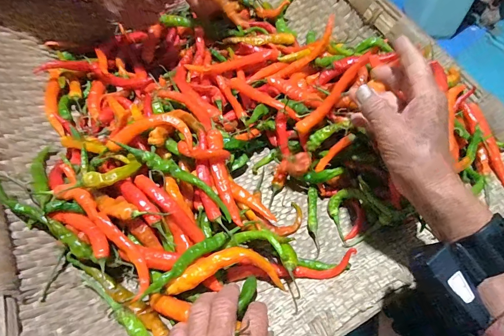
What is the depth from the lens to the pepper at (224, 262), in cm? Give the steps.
Opposite edges: (165, 289), (283, 284)
Physical size across the view: about 11.4 cm
Apparent size = sqrt((283 - 165)^2 + (289 - 284)^2) = 118 px
Focal length: about 330 px
Depth = focal length * physical size / apparent size = 330 * 11.4 / 118 = 31.9 cm
